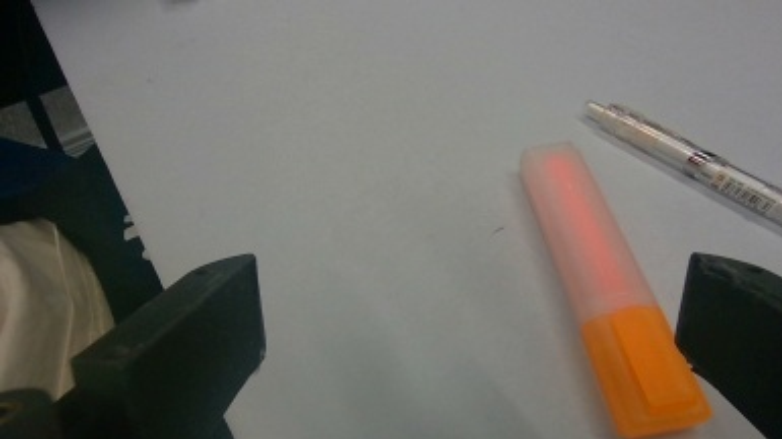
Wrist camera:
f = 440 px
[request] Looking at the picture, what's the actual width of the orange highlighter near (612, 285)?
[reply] 2.6 cm
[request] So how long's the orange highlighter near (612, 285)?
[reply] 11.5 cm
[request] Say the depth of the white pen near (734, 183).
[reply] 18.0 cm
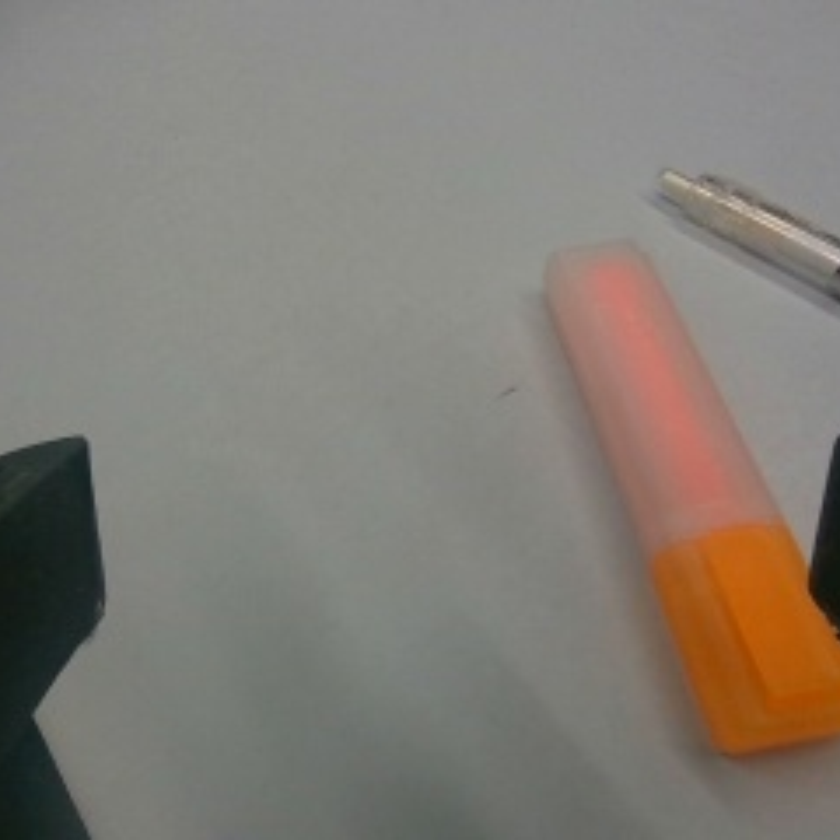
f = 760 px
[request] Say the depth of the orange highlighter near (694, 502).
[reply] 14.8 cm
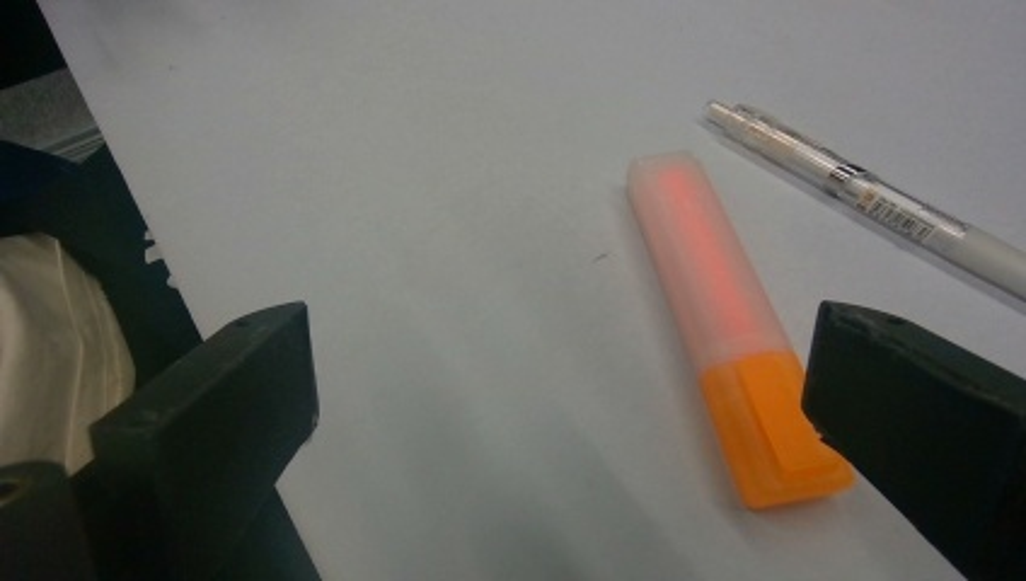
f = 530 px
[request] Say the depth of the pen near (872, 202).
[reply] 18.0 cm
